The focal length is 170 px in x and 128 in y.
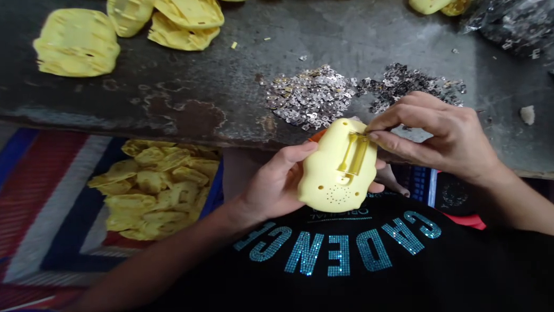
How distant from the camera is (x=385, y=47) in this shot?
0.750 feet

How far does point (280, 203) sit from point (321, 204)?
0.06 m

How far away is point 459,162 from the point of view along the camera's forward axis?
95mm

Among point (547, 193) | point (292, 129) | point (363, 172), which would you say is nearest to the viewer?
point (363, 172)

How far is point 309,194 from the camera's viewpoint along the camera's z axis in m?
0.15

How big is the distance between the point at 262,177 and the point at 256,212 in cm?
5.8

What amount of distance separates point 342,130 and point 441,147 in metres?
0.09

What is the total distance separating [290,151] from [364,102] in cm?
17.4

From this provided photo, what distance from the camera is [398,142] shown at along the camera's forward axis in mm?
122

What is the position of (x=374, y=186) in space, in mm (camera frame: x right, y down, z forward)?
(93, 43, 155)

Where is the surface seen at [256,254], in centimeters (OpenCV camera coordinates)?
(-1.3, 10.4, 16.7)

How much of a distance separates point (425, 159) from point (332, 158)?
0.08m

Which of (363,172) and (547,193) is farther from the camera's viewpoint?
(547,193)

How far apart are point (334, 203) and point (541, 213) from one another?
22.5cm

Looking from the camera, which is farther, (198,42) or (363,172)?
(198,42)

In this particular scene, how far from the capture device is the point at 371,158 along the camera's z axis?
15.4 cm

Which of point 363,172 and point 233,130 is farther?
point 233,130

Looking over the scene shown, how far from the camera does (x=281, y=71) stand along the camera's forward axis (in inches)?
10.53

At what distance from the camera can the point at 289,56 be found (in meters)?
0.27

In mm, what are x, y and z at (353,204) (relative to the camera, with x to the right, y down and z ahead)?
(66, 60, 149)

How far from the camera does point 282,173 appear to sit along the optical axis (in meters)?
0.17

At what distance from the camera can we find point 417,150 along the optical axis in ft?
0.37

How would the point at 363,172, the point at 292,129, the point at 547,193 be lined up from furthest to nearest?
the point at 547,193 > the point at 292,129 > the point at 363,172
